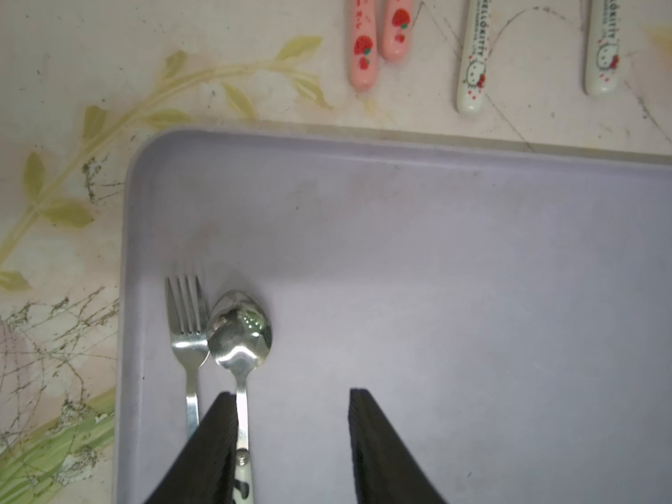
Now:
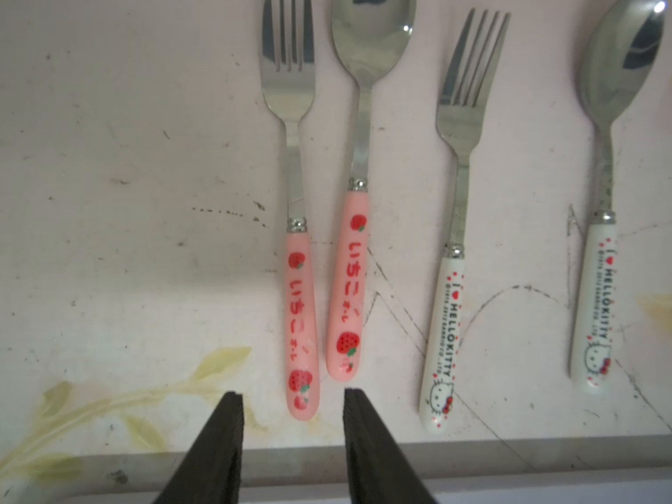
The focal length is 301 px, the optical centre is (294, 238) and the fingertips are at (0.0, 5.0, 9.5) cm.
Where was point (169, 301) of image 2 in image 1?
out of view
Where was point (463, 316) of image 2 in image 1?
[492, 28]
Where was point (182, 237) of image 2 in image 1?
out of view
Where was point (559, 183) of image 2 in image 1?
out of view
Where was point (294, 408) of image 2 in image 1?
[357, 73]
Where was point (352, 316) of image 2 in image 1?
out of view
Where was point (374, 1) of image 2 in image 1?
out of view
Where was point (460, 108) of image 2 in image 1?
out of view
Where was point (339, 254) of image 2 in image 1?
out of view
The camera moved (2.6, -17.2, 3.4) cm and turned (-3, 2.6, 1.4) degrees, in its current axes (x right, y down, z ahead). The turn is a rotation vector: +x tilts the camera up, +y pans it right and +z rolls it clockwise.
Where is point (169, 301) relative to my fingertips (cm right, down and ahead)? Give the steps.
Match in image 1: out of view, so can't triangulate
Depth ~ 13.7 cm
Right of the camera ~ -5.7 cm
Down from the camera ~ 2.7 cm
Offset = (right, down, depth) - fingertips = (-5.7, 2.7, 13.7) - (0.0, 5.0, 9.5) = (-5.7, -2.3, 4.2) cm
Would closing now pinch that exact spot? no
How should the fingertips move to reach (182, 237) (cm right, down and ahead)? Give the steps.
Match in image 1: out of view, so can't triangulate
Depth ~ 13.5 cm
Right of the camera = (x - centre x) * depth / focal length = (182 - 294) * 13.5 / 301 = -5.0 cm
Down from the camera = (y - centre y) * depth / focal length = (237 - 238) * 13.5 / 301 = 0.0 cm
Offset = (right, down, depth) - fingertips = (-5.0, 0.0, 13.5) - (0.0, 5.0, 9.5) = (-5.0, -5.0, 4.0) cm
Would closing now pinch that exact spot? no
